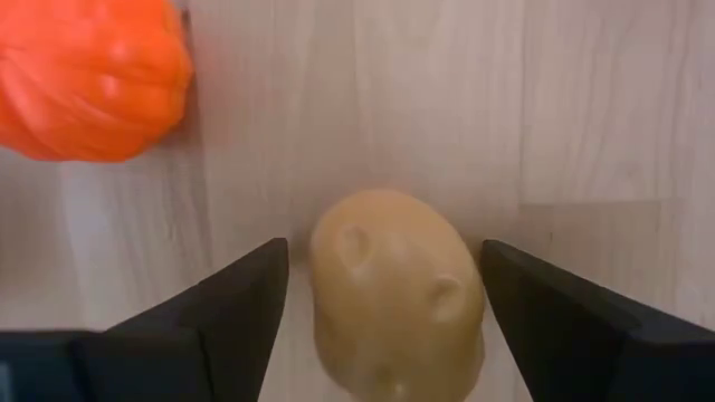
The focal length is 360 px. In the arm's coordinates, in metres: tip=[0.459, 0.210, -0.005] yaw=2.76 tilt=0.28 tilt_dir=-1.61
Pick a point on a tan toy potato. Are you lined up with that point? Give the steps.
Tan toy potato: pixel (398, 294)
Going straight down, the gripper lands at: (391, 260)
Gap right in the image ≈ 0.002 m
Gap up in the image ≈ -0.002 m
Image right, in the arm's axes = (cos(yaw), sin(yaw)) = (cos(2.76), sin(2.76)) = (-0.928, 0.372)
Image up, in the arm's axes = (-sin(yaw), cos(yaw)) = (-0.372, -0.928)
Move = gap right * image right + gap up * image up = 0.002 * (-0.928, 0.372) + (-0.002) * (-0.372, -0.928) = (-0.001, 0.003) m
Goal = tip + move = (0.459, 0.210) + (-0.001, 0.003) = (0.458, 0.213) m
Distance to move = sqrt((-0.001)^2 + 0.003^2) = 0.003 m
Lined up (within 0.02 m)? 0.003 < 0.02, so yes
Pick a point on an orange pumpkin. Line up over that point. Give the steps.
Orange pumpkin: pixel (95, 63)
Going straight down, the gripper lands at: (391, 260)
Gap right in the image ≈ -0.064 m
Gap up in the image ≈ 0.051 m
Image right, in the arm's axes = (cos(yaw), sin(yaw)) = (cos(2.76), sin(2.76)) = (-0.928, 0.372)
Image up, in the arm's axes = (-sin(yaw), cos(yaw)) = (-0.372, -0.928)
Move = gap right * image right + gap up * image up = -0.064 * (-0.928, 0.372) + 0.051 * (-0.372, -0.928) = (0.040, -0.071) m
Goal = tip + move = (0.459, 0.210) + (0.040, -0.071) = (0.499, 0.139) m
Distance to move = sqrt(0.040^2 + (-0.071)^2) = 0.081 m
Lined up before moving (within 0.02 m)? 0.081 >= 0.02, so no
